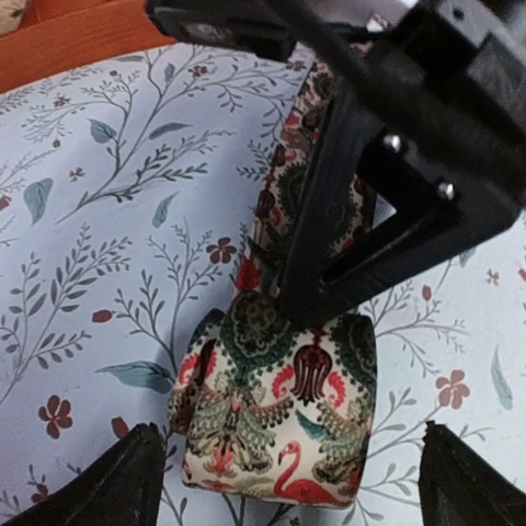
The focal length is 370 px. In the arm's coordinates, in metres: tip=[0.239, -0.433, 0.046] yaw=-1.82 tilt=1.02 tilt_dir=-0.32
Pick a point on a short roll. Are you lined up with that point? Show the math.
Short roll: at (272, 407)
Spot straight below the gripper: (290, 446)
Error right in the picture ≈ -0.005 m
Error up in the picture ≈ 0.010 m
Picture right, in the arm's axes = (cos(yaw), sin(yaw)) = (cos(-1.82), sin(-1.82)) = (-0.247, -0.969)
Picture up, in the arm's axes = (-sin(yaw), cos(yaw)) = (0.969, -0.247)
Move = error right * picture right + error up * picture up = -0.005 * (-0.247, -0.969) + 0.010 * (0.969, -0.247) = (0.011, 0.002) m
New position = tip + move = (0.239, -0.433) + (0.011, 0.002) = (0.250, -0.431) m
Length of the move = sqrt(0.011^2 + 0.002^2) = 0.011 m
Lined up (within 0.02 m)? 0.011 < 0.02, so yes
